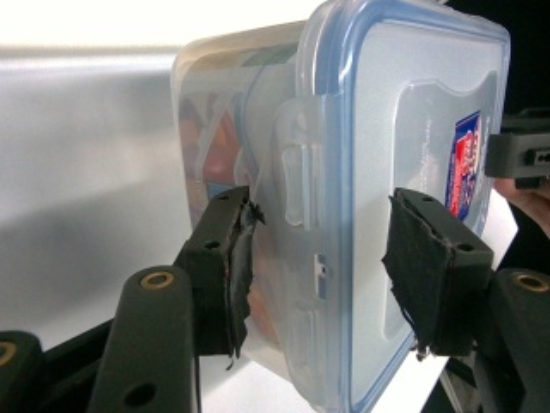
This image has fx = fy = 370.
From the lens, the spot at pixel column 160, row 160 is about 171 millimeters away.
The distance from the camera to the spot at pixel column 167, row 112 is 181 millimeters.
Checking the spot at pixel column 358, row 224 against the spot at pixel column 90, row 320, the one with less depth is the spot at pixel column 358, row 224.
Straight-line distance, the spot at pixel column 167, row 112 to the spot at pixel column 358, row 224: 126 millimeters.
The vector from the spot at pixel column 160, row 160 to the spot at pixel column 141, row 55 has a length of 51 millimeters.
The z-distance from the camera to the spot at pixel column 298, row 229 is 89 millimeters.
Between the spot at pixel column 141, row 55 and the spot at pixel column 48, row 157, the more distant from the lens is the spot at pixel column 141, row 55.
